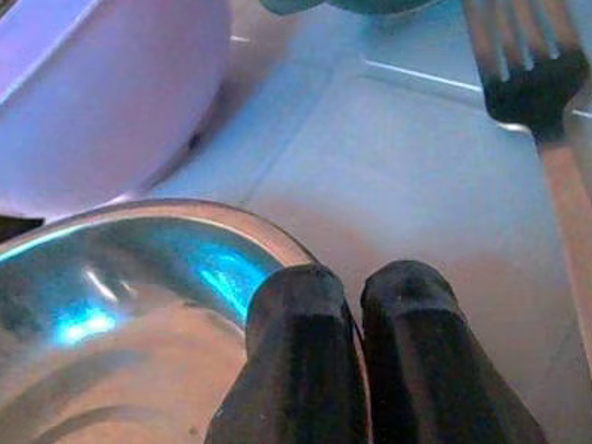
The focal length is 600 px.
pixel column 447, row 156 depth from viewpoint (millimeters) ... 151
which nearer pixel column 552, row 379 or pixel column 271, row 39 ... pixel column 552, row 379
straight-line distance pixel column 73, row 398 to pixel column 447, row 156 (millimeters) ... 119
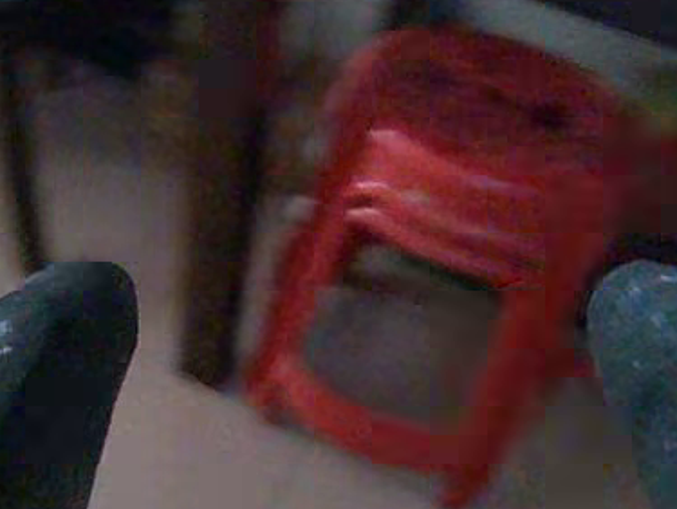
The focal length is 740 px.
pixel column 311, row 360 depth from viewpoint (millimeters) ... 991
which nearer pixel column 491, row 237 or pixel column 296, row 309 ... pixel column 491, row 237
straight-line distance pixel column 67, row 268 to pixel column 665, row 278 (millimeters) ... 74
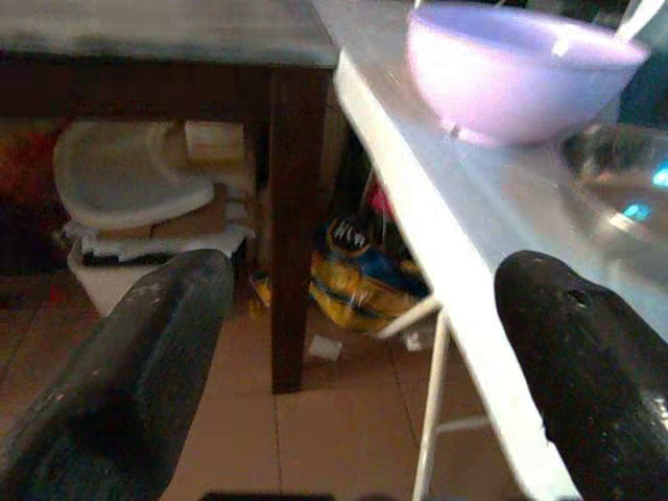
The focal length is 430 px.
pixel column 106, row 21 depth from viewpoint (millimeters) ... 428
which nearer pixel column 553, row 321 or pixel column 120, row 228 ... pixel column 553, row 321
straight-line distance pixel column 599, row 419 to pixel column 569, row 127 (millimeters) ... 232
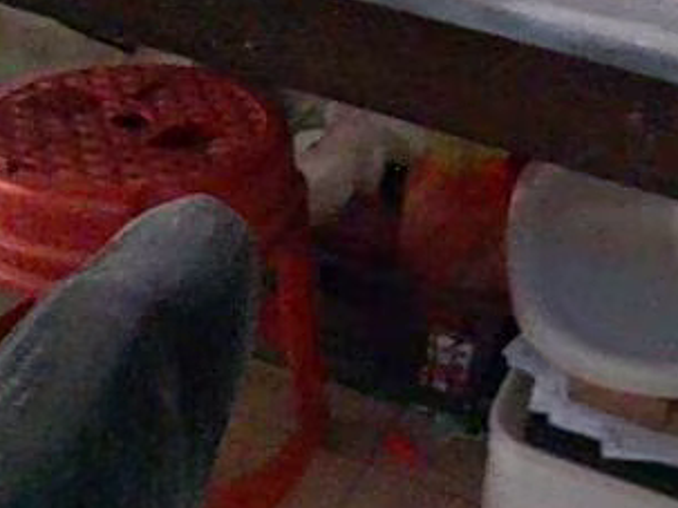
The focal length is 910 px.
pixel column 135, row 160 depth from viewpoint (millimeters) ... 773
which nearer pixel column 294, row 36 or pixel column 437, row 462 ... pixel column 294, row 36
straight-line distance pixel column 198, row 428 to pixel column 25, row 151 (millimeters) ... 735
